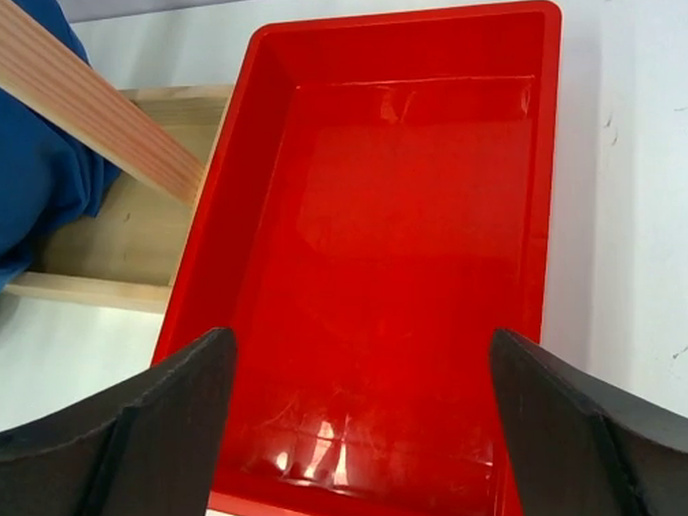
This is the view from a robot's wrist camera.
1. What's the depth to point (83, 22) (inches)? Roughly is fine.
31 inches.
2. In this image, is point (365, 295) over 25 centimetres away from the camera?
Yep.
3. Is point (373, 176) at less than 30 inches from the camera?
Yep.
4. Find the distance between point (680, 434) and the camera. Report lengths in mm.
73 millimetres.
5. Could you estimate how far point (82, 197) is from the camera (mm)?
561 millimetres.
